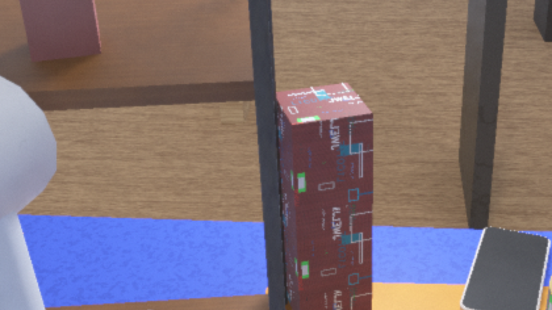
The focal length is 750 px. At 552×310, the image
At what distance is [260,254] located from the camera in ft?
2.634

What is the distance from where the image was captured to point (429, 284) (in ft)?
2.429

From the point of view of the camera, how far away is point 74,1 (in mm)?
433

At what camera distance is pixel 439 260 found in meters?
0.774

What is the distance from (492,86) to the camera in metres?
1.899

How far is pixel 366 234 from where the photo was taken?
0.657 m

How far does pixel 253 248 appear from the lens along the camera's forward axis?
0.812 meters

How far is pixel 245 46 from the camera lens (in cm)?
45.0

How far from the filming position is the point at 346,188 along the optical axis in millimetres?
630
